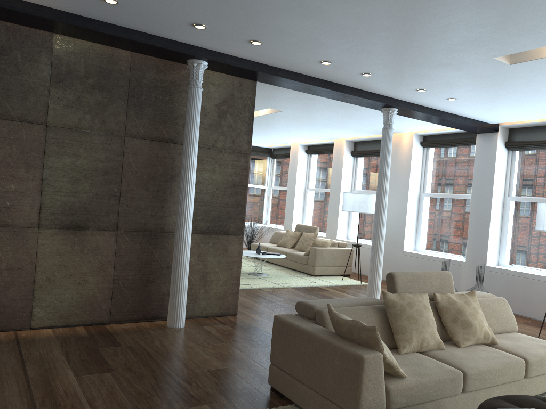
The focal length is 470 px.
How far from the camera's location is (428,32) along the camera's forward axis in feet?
13.2

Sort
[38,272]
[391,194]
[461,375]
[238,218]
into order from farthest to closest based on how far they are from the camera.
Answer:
[391,194]
[238,218]
[38,272]
[461,375]

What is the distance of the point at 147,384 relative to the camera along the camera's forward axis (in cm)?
356

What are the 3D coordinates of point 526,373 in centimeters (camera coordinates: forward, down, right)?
(378, 135, 202)

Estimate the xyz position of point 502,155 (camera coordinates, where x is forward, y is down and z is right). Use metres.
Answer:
(7.89, -0.81, 3.82)

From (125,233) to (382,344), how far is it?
10.3 feet

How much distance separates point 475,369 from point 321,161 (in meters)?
9.21

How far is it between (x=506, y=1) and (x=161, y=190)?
3.69m

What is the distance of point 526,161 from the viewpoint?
25.5ft

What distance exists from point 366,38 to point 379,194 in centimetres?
284

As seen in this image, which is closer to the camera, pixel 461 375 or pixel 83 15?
pixel 461 375

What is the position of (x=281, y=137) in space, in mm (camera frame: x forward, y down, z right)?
(11452, -1634, 213)

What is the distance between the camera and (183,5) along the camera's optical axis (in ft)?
12.7

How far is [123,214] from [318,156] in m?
8.04

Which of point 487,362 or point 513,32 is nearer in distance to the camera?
point 487,362

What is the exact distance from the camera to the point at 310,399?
3180mm

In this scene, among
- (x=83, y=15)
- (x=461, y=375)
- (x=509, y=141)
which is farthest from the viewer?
(x=509, y=141)

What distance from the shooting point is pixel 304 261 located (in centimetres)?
961

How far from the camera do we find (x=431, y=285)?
418 cm

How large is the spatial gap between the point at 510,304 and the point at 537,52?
174 inches

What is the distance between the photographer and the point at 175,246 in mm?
5107

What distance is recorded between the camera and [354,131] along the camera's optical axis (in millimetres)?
9690

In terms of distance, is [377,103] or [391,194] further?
[391,194]
